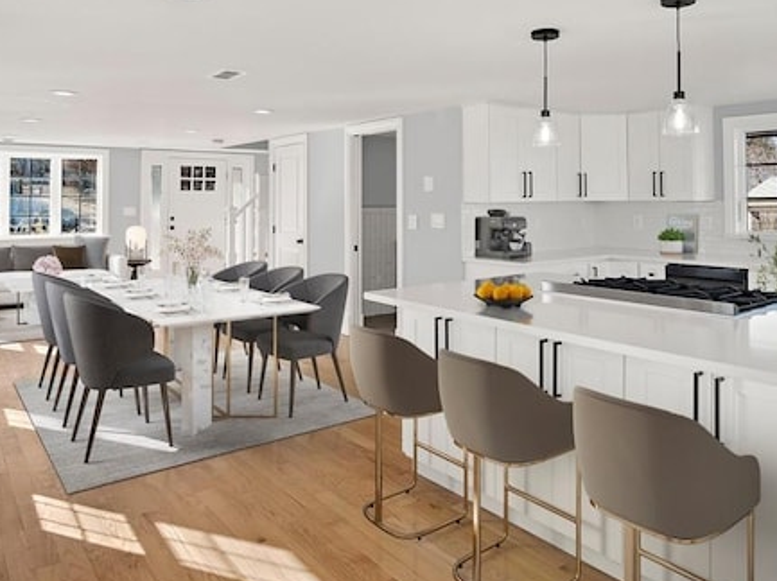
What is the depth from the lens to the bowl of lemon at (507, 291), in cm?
298.4
